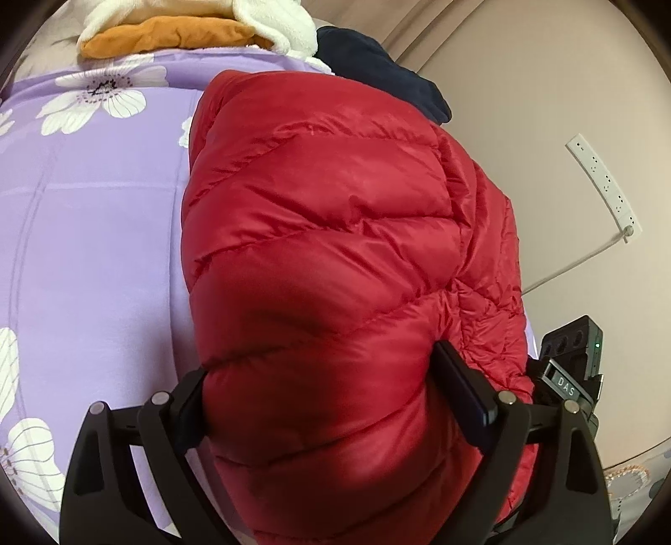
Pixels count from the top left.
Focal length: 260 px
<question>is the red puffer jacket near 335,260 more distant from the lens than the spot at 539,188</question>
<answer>no</answer>
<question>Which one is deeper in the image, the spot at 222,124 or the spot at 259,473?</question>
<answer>the spot at 222,124</answer>
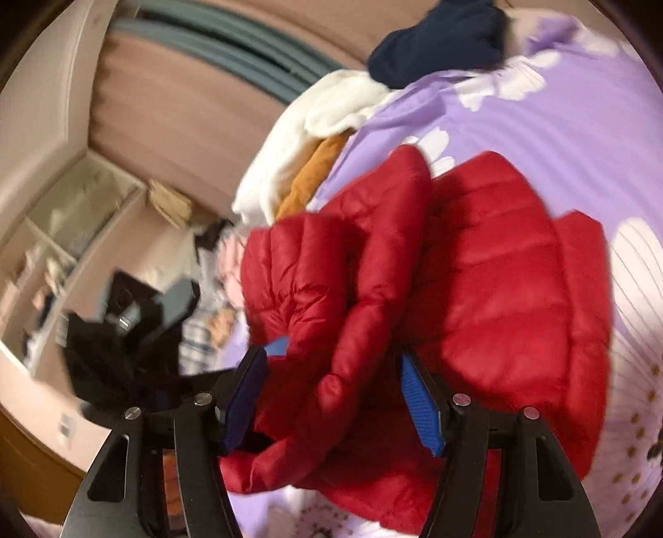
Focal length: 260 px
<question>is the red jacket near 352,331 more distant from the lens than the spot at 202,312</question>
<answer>no</answer>
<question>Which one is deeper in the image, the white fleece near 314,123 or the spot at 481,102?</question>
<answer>the white fleece near 314,123</answer>
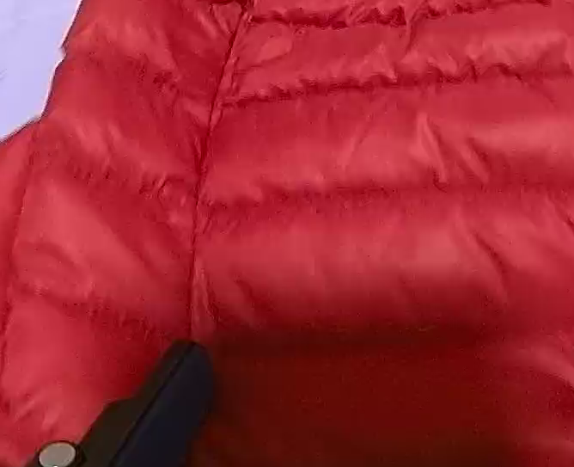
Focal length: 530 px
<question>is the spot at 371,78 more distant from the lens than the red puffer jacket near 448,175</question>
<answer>yes</answer>
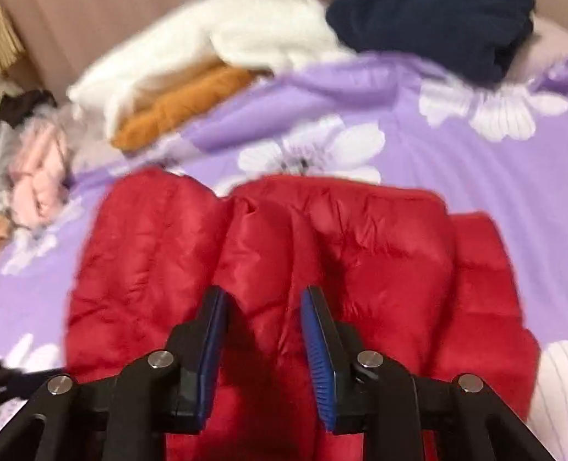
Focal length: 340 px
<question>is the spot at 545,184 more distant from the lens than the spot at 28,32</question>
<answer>no</answer>
